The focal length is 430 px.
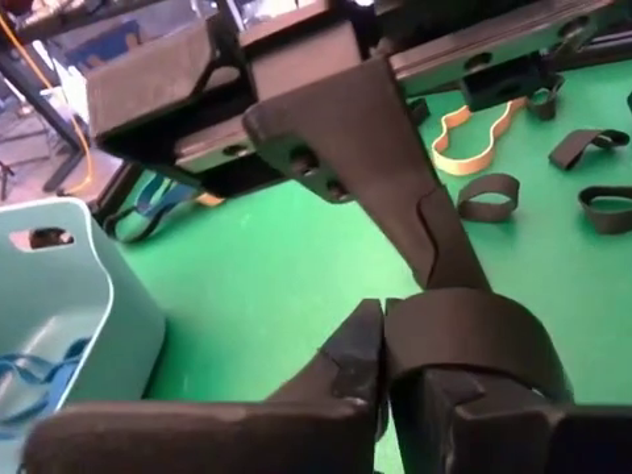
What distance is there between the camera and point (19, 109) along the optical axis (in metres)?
3.247

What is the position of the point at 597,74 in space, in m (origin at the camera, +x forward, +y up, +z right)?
(0.384, 0.154, 0.266)

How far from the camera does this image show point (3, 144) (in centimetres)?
315.2

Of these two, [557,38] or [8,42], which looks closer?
[557,38]

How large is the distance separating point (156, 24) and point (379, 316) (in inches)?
131.88

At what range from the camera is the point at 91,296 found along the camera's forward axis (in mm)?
380

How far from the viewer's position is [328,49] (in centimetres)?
8.2

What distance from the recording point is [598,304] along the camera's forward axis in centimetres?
24.8

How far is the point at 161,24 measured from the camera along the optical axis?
293.0 cm

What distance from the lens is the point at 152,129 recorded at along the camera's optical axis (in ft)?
0.326

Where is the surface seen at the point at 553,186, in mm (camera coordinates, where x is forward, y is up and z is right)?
(318, 39, 184)

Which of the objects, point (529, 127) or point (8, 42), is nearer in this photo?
point (529, 127)

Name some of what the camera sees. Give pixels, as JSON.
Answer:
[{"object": "black rubber band", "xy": [481, 327]}]

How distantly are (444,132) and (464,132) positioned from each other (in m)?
0.021

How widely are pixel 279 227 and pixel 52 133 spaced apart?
10.354ft

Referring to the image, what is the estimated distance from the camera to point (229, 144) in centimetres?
10.3

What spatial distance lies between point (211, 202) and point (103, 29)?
2.772 m
